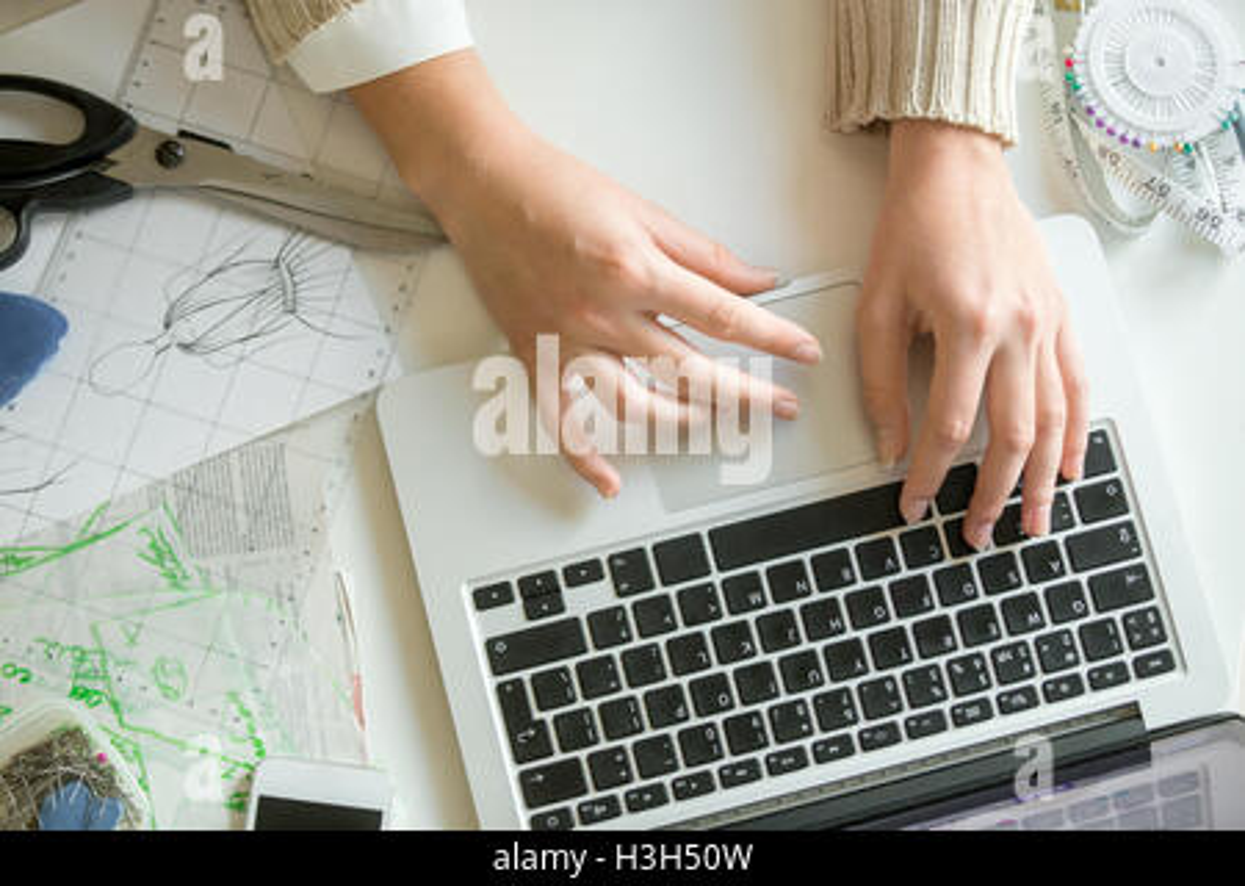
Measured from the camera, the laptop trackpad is 741 mm away.
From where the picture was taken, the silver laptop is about 733 mm away.
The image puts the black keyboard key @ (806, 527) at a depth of 735 mm.
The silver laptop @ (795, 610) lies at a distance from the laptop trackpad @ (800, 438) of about 71 mm.
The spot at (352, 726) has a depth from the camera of 751 mm.
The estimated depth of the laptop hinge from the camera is 737 mm.
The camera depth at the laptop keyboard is 733 mm.
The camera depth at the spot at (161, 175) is 747 mm.
